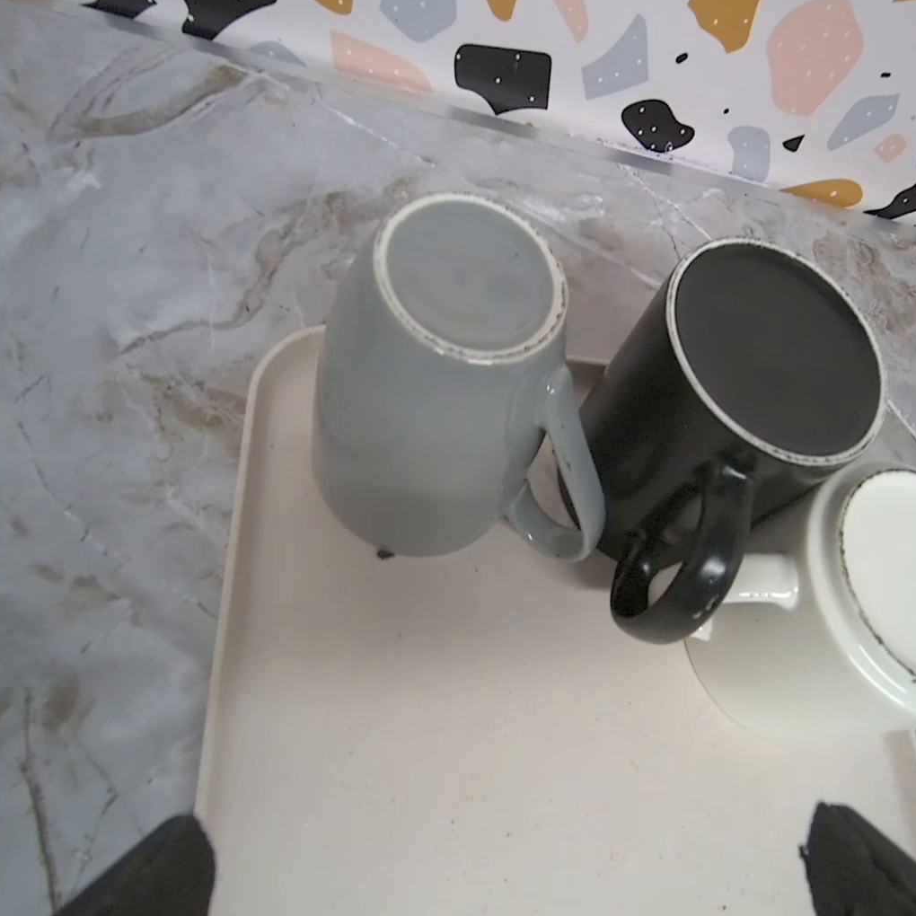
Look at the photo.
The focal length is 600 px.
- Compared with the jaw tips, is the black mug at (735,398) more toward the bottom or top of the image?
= Top.
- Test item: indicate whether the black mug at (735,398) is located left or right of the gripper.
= right
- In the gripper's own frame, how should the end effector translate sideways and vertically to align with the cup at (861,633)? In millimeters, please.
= right by 102 / down by 24
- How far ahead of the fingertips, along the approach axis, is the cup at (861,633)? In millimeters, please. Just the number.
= 79
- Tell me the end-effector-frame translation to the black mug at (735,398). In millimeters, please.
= right by 63 / up by 35 / forward by 103
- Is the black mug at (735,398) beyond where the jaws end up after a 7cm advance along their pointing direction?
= Yes.
